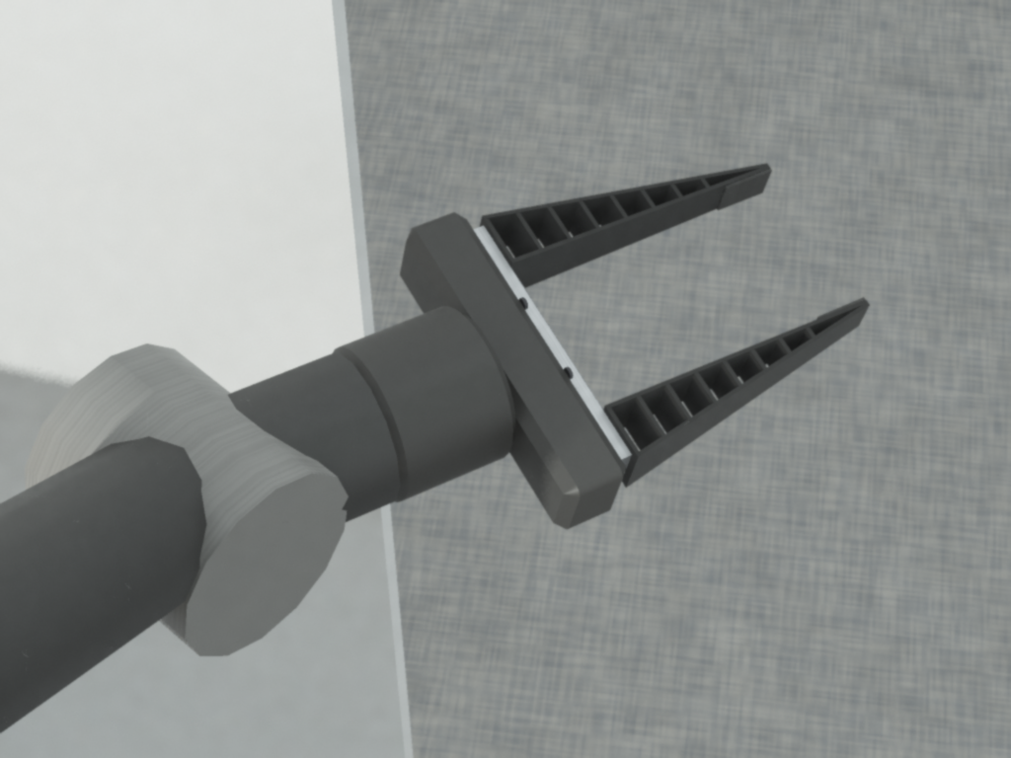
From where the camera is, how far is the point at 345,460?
0.776 metres

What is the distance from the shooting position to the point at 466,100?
2.227m

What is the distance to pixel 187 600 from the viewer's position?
0.736 m

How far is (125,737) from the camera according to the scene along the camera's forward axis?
1.359 meters

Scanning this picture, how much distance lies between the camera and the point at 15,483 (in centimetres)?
114.5

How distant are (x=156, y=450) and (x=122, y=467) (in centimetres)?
2.1

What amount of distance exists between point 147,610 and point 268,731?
2.097ft

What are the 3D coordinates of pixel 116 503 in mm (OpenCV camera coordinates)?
(-124, 40, 701)

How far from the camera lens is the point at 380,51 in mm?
2271

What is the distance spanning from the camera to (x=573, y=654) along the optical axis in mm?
1832

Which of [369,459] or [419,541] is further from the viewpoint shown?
[419,541]

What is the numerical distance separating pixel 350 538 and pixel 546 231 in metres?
0.322

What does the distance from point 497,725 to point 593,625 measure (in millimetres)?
125

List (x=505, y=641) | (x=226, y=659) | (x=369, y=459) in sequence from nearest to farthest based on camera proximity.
(x=369, y=459), (x=226, y=659), (x=505, y=641)

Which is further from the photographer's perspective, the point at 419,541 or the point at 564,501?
the point at 419,541

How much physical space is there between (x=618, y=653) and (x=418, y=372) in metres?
1.076

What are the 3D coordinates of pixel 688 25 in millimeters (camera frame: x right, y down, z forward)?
(191, -368, 2290)

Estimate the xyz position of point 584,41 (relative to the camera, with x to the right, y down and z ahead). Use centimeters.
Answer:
(8.2, -34.9, 227.7)

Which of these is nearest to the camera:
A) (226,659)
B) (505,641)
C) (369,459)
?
(369,459)

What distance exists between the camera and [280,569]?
77.4 centimetres

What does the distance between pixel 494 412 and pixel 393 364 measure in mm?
41

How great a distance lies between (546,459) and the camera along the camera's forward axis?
2.622 feet
